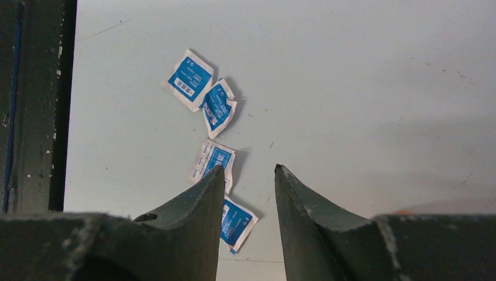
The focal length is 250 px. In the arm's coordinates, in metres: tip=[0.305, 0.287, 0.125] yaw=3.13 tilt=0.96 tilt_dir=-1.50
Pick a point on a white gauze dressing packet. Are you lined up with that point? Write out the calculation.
White gauze dressing packet: pixel (219, 103)
Going straight down, the gripper lands at: (263, 165)
Offset right in the image: about -0.045 m
Offset up in the image: about 0.064 m
Image right, in the arm's axes = (cos(yaw), sin(yaw)) = (cos(3.13), sin(3.13)) = (-1.000, 0.012)
Image up, in the arm's axes = (-sin(yaw), cos(yaw)) = (-0.012, -1.000)
Move = offset right * image right + offset up * image up = -0.045 * (-1.000, 0.012) + 0.064 * (-0.012, -1.000) = (0.044, -0.065) m
Target = tip + move = (0.305, 0.287) + (0.044, -0.065) = (0.349, 0.222) m
Distance to move = sqrt(0.044^2 + (-0.065)^2) = 0.078 m
Lined up (within 0.02 m)? 0.078 >= 0.02, so no
